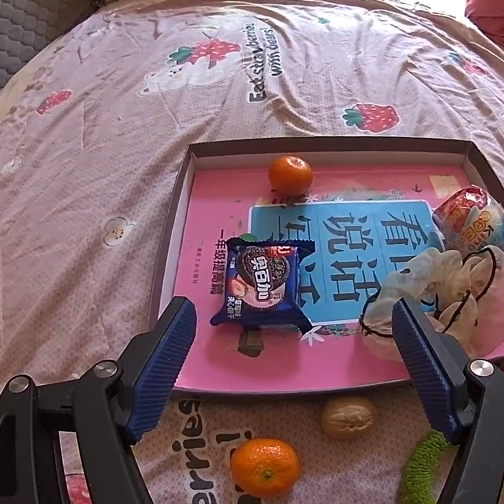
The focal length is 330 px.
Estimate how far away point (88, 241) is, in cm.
25.5
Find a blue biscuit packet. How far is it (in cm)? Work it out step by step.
Location: (262, 272)
Opposite edges: (261, 327), (268, 240)
Size in the image = √((268 - 261)² + (327 - 240)²) = 87 px
Actual size ≈ 6.3 cm
Depth = focal length · actual size / size in the image = 330 · 6.3 / 87 = 23.9 cm
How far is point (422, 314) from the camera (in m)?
0.100
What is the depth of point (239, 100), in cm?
39.2
